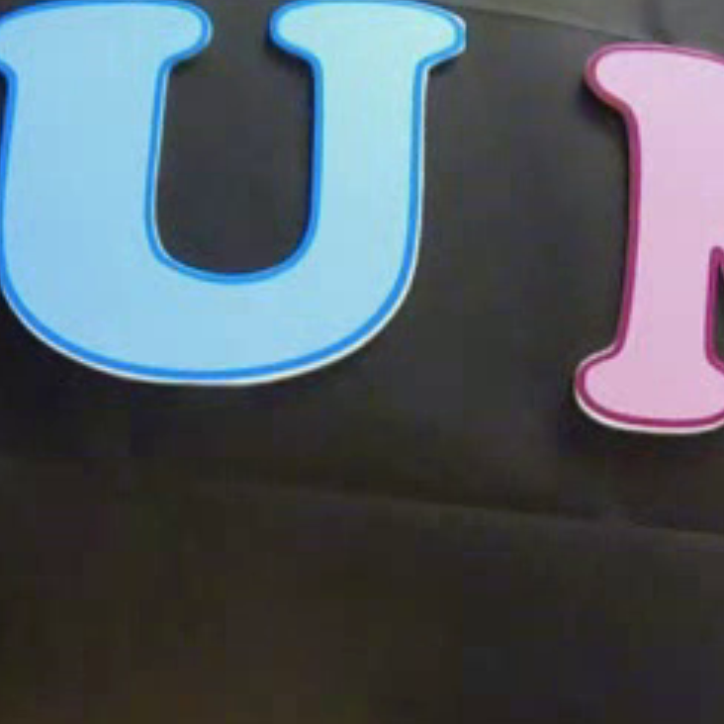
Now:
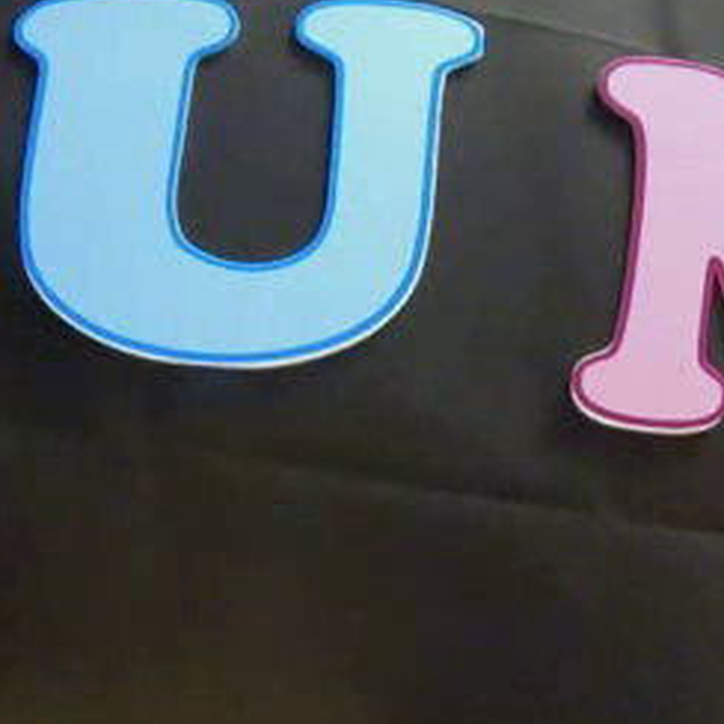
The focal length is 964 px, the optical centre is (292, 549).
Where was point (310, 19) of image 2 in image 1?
[284, 20]
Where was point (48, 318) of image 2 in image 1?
[30, 342]
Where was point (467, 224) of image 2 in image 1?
[458, 224]
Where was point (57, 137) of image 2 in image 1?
[30, 153]
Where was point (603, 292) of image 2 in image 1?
[604, 288]
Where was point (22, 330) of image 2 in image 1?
[4, 355]
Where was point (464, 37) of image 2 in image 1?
[445, 31]
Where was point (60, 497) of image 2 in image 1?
[52, 524]
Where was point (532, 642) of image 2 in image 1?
[547, 656]
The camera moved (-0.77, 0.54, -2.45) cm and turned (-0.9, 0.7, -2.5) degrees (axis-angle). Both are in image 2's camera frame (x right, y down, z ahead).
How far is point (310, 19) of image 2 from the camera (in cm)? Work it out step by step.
In image 1: (284, 20)
Lens distortion: too large to triangulate
Depth by eye ≈ 61.7 cm
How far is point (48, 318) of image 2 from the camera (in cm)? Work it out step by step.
In image 1: (30, 342)
Lens distortion: too large to triangulate
Depth by eye ≈ 65.1 cm
